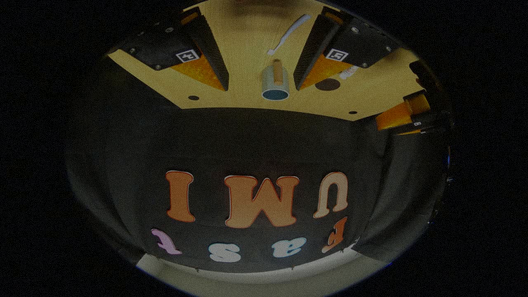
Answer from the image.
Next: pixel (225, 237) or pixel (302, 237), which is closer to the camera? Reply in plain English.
That's pixel (225, 237).
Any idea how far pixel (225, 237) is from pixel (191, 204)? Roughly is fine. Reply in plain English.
Close to 288 millimeters.
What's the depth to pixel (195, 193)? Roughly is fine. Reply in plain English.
553 millimeters.
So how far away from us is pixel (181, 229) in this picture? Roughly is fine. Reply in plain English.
Roughly 490 millimeters.
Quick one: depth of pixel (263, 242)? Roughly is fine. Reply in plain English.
About 591 millimeters from the camera.
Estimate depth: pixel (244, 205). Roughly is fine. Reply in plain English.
It's about 595 millimeters away.
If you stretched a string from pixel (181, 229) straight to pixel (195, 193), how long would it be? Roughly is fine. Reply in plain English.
Straight line: 311 millimeters.
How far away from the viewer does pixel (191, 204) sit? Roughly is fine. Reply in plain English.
I'd say 535 millimeters.
